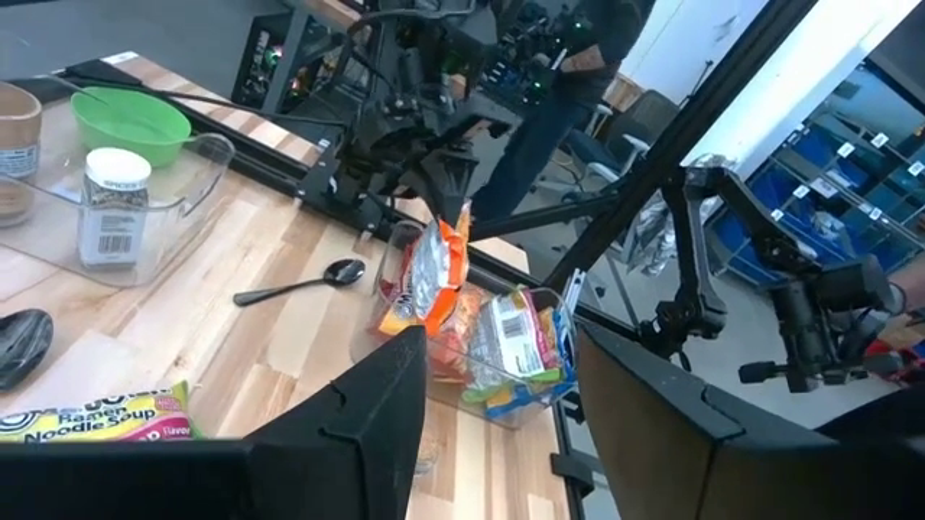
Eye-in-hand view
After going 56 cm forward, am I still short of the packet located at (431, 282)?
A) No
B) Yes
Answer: A)
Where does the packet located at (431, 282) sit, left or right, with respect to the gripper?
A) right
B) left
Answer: B)
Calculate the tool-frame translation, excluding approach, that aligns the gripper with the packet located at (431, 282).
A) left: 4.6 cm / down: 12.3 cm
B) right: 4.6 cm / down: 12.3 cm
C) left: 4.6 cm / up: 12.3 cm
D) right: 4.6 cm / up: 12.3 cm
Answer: A)
